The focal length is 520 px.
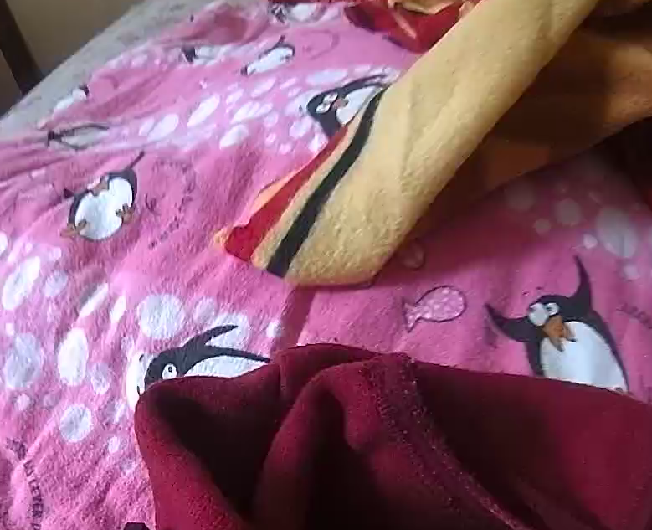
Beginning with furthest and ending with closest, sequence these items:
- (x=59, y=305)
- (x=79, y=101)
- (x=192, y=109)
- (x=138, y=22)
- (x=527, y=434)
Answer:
(x=138, y=22)
(x=79, y=101)
(x=192, y=109)
(x=59, y=305)
(x=527, y=434)

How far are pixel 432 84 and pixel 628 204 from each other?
0.09 metres

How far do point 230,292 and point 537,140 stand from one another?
0.11 metres

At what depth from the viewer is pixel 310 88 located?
0.22 metres

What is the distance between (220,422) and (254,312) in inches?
2.02

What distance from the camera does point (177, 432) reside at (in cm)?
10.0

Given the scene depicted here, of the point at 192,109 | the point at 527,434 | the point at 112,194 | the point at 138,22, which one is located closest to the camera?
the point at 527,434

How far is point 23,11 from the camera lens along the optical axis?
1.22 m

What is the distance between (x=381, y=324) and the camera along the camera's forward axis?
0.15 meters

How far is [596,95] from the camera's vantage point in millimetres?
146

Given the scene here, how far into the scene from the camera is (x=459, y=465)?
0.327 ft

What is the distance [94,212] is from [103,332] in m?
0.06

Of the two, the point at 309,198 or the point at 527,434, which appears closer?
the point at 527,434

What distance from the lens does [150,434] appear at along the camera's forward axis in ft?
0.32

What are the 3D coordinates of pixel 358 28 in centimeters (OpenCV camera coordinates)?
(2.4, -13.2, 26.7)

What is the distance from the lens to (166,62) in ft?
1.21

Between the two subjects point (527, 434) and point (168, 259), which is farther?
point (168, 259)

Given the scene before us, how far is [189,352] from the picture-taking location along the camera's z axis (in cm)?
15.1

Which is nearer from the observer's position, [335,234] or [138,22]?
[335,234]

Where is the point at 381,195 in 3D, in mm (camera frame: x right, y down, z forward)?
(16, -21, 150)

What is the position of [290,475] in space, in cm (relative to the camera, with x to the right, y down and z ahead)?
(-0.6, 4.0, 9.4)

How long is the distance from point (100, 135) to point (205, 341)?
194 mm

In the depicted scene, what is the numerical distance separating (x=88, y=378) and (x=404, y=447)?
114 millimetres
